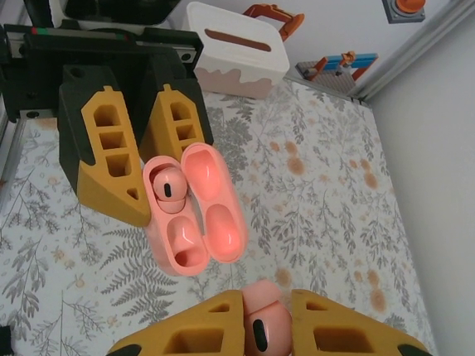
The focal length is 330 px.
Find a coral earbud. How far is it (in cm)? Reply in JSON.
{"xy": [170, 185], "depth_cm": 15.1}
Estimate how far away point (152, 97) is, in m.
0.175
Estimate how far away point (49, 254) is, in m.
0.379
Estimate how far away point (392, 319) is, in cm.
59.6
